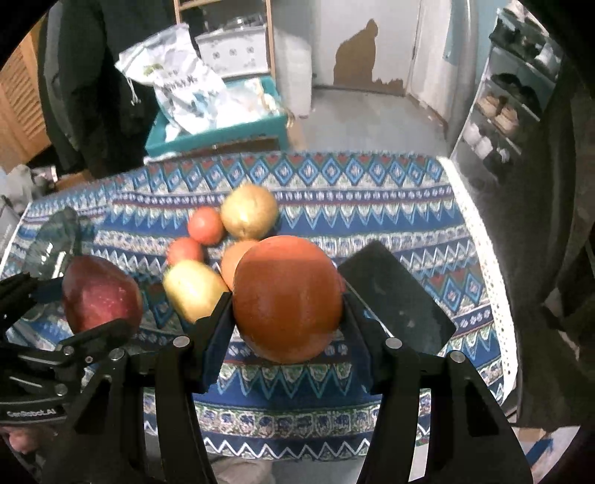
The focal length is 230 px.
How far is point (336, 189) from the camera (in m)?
0.323
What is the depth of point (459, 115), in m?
0.845
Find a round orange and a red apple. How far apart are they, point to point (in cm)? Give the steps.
Round orange: pixel (288, 303), depth ~ 9.1 cm
Red apple: pixel (97, 293), depth ~ 10.5 cm
Offset in the image plane ~ 12.0 cm
Depth offset = 10.5 - 9.1 = 1.4 cm
Distance = sqrt(offset in the image plane**2 + depth offset**2) = sqrt(12.0**2 + 1.4**2) = 12.1 cm
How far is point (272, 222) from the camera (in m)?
0.259
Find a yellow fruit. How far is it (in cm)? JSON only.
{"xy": [193, 288], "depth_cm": 18.5}
